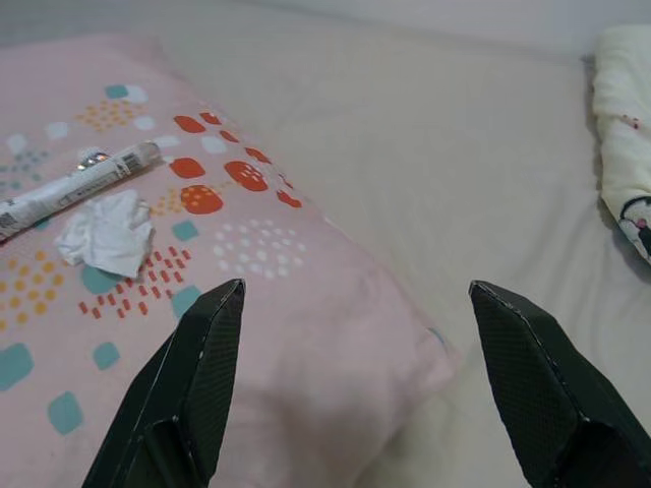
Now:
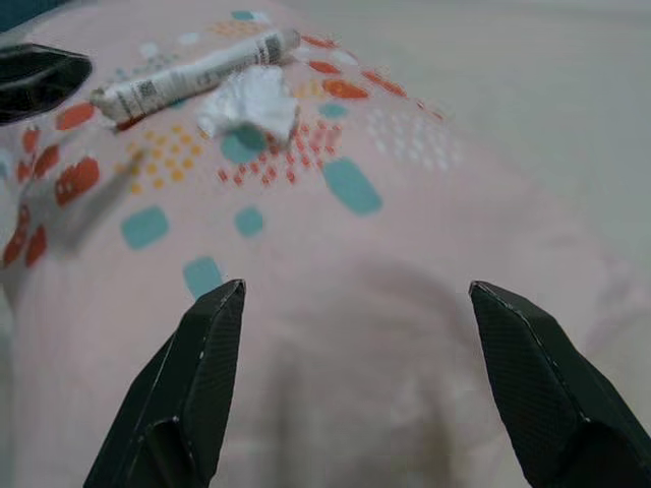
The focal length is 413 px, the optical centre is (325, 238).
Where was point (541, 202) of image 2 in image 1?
[370, 295]
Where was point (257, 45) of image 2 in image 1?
[116, 164]
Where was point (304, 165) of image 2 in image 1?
[155, 295]
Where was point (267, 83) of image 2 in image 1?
[120, 213]
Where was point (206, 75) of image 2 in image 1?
[67, 198]
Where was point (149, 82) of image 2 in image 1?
[6, 215]
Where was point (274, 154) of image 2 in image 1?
[129, 284]
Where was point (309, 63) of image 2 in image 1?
[173, 164]
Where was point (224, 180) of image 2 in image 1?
[84, 312]
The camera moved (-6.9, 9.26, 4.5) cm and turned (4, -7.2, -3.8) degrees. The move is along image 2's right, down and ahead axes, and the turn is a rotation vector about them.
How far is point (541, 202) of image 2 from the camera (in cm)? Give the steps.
In image 1: (370, 295)
Lens distortion: small
Corrected for the turn = (370, 295) rotated by (-4, 7.2, 3.8) degrees = (419, 331)
Disparity in y = 331 − 202 = 129 px
Pixels from centre = 331 − 238 = 93 px
Depth = (focal length × move down − pixels from centre × move ahead) / disparity = (413 × 9.26 − 93 × 4.5) / 129 = (3824.38 − 418.5) / 129 = 3405.88 / 129 = 26.4 cm
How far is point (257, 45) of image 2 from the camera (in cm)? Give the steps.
In image 1: (116, 164)
Lens distortion: small
Corrected for the turn = (116, 164) rotated by (-4, 7.2, 3.8) degrees = (183, 185)
Disparity in y = 185 − 45 = 140 px
Pixels from centre = 185 − 238 = -53 px
Depth = (focal length × move down − pixels from centre × move ahead) / disparity = (413 × 9.26 − (-53) × 4.5) / 140 = (3824.38 − (-238.5)) / 140 = 4062.88 / 140 = 29.0 cm
